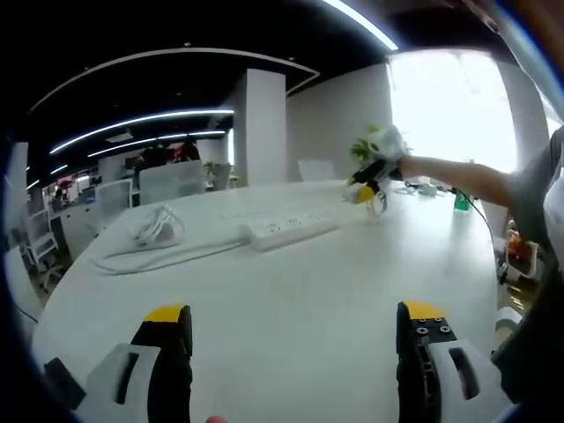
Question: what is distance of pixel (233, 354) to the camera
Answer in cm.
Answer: 11.5 cm

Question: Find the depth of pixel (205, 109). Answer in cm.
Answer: 321.9 cm

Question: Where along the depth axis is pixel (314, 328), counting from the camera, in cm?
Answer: 14.5 cm

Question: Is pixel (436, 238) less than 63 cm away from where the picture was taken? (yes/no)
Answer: yes

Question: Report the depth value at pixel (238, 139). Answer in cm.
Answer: 276.6 cm

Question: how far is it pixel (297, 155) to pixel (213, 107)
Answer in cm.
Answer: 218.5 cm

